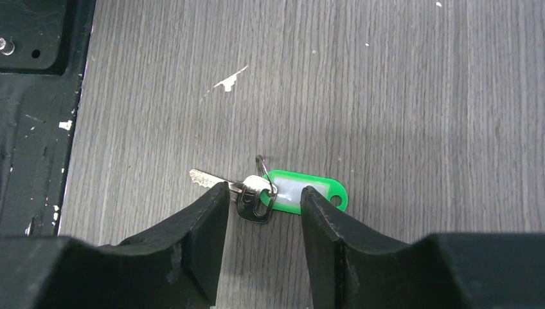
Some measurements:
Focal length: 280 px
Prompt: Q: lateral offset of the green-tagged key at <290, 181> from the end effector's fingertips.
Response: 0.014 m right.

